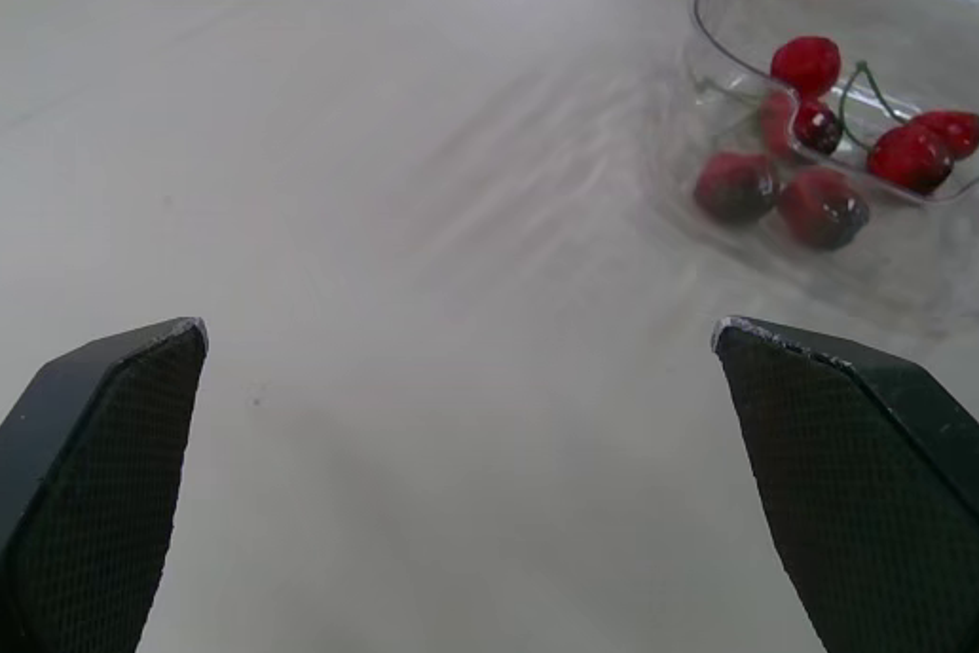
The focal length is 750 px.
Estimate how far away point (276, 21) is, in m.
0.358
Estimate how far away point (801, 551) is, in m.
0.081
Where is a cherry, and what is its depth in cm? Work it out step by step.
Position in the image: (824, 211)
Endpoints: (793, 182), (851, 239)
Size in pixels = √((851 − 793)² + (239 − 182)²) = 81 px
Physical size ≈ 3.1 cm
Distance = focal length × physical size / size in pixels = 750 × 3.1 / 81 = 28.7 cm
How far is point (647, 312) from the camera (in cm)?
25.8
